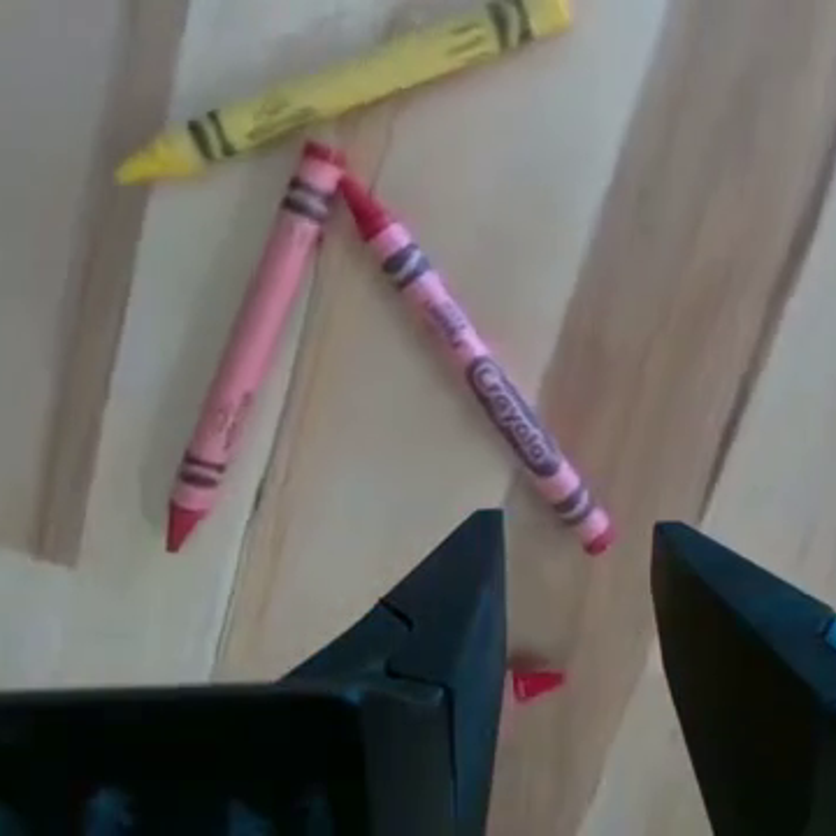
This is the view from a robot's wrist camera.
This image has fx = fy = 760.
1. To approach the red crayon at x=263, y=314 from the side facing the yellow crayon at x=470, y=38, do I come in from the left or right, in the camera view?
right
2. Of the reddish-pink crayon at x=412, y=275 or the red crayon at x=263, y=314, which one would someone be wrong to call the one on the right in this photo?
the red crayon
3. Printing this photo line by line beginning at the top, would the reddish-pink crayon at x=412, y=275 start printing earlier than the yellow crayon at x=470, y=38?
no
